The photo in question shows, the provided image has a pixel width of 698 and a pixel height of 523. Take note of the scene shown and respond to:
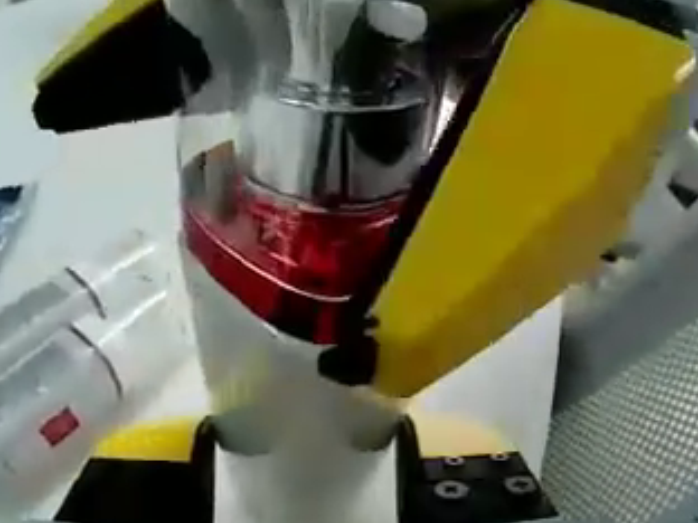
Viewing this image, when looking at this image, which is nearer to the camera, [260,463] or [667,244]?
[260,463]

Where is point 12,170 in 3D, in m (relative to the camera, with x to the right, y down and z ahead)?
(-0.241, -0.061, 0.274)

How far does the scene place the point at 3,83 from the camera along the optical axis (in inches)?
15.71

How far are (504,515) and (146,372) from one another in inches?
5.70

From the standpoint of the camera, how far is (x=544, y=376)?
0.669ft

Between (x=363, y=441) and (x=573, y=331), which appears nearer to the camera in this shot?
(x=363, y=441)

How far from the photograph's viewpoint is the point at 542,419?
0.186 metres

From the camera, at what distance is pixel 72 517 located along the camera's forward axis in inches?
2.44

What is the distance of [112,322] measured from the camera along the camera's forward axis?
167mm

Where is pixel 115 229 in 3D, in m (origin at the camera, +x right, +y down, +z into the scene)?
(-0.132, -0.017, 0.245)

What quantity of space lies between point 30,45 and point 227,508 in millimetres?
667

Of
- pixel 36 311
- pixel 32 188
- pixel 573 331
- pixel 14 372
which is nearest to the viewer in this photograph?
pixel 14 372

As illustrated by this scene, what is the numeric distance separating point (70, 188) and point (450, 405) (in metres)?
0.259

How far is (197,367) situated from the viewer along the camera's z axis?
188 millimetres

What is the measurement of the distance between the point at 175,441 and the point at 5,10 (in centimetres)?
112.3

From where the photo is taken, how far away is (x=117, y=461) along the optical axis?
79 millimetres

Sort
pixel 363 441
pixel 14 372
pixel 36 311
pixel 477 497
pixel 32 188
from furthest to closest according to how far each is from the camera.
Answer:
pixel 32 188 → pixel 36 311 → pixel 14 372 → pixel 363 441 → pixel 477 497

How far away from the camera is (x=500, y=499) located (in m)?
0.074

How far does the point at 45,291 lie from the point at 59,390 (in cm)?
5.1

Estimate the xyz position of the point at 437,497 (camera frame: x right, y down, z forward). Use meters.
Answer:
(0.016, 0.041, 0.075)

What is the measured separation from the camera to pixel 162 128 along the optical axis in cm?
34.0

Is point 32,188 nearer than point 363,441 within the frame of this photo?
No
